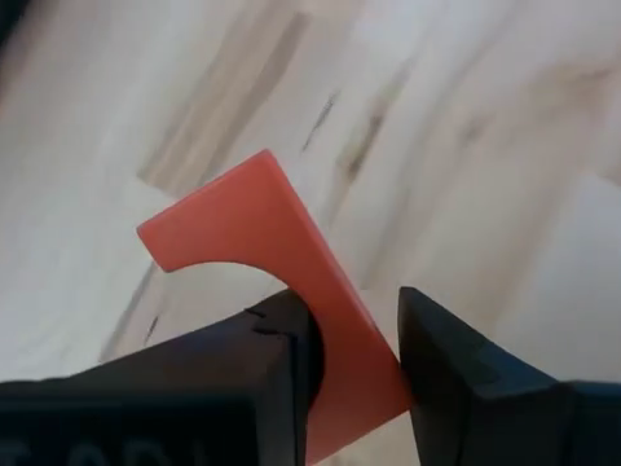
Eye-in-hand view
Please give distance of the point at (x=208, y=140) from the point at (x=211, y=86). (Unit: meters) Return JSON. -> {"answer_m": 0.021}
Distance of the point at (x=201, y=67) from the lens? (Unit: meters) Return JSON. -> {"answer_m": 0.161}
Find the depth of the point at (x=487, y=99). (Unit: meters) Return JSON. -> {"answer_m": 0.160}
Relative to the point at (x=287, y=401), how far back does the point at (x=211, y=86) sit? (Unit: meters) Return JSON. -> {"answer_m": 0.096}
